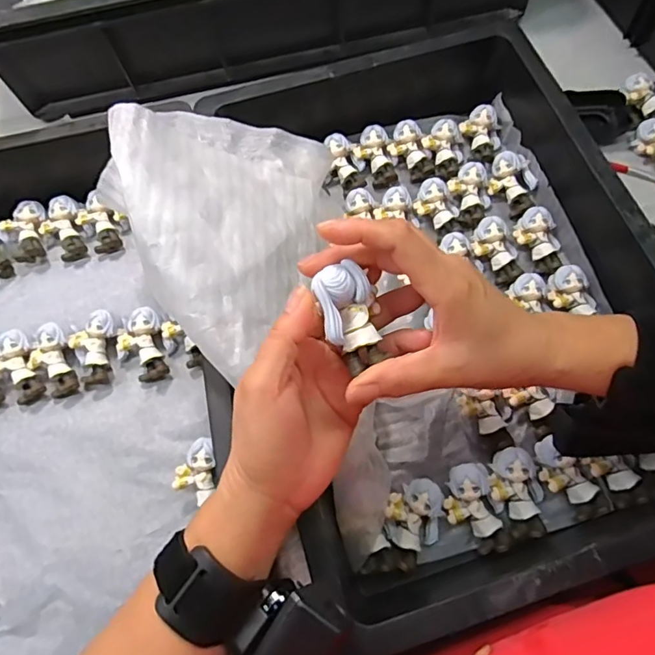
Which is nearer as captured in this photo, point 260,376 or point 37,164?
point 260,376

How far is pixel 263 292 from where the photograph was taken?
345mm

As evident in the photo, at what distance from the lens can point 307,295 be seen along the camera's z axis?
0.261m

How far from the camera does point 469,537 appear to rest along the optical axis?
0.373 metres

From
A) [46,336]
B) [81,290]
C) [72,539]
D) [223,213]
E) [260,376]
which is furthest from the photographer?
[81,290]

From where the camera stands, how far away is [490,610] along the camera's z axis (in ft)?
0.925

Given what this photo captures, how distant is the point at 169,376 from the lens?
1.427 ft

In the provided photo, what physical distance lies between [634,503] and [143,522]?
36.7 centimetres

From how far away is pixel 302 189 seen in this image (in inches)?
16.13

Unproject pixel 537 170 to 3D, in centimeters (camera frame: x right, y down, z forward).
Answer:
(20.0, -15.0, 46.4)

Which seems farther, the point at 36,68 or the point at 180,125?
the point at 36,68

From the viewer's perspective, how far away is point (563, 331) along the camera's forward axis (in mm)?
283

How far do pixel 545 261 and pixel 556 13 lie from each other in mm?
362

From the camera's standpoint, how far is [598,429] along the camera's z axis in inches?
12.24

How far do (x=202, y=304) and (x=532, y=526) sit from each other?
0.919ft

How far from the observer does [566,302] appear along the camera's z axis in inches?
16.47

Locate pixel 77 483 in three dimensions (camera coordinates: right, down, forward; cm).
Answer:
(-19.2, 12.0, 40.1)

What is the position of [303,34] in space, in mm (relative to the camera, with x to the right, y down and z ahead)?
(-25, -311, 525)

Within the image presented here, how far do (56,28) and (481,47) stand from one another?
0.389 meters

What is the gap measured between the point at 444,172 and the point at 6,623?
0.514 m

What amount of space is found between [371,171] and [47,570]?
431mm

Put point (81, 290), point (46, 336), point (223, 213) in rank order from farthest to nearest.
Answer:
point (81, 290), point (46, 336), point (223, 213)
